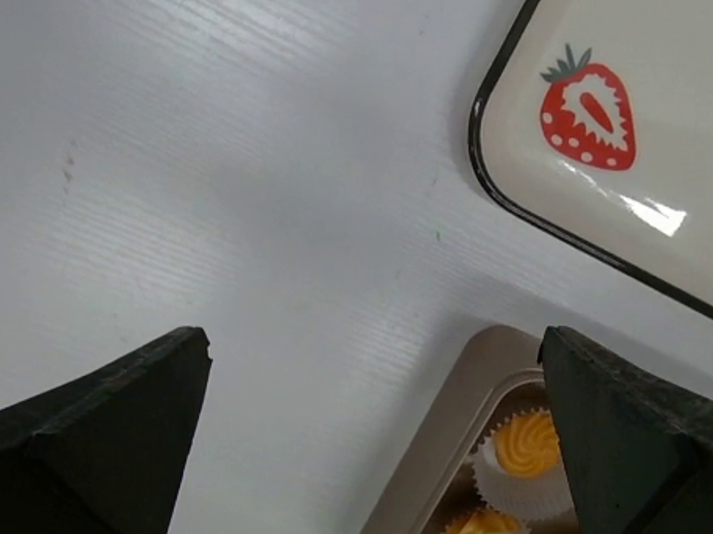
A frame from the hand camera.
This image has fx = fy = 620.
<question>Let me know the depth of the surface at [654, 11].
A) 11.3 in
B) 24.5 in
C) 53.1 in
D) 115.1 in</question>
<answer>A</answer>
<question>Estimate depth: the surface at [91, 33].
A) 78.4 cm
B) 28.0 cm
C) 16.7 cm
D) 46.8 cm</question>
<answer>B</answer>
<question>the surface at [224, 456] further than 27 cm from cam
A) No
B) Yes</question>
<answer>B</answer>
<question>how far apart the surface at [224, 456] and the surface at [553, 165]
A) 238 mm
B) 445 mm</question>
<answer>A</answer>
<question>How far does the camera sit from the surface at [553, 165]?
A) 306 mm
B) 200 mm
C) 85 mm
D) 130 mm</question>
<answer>A</answer>
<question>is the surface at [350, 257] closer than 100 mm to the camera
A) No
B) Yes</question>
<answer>A</answer>
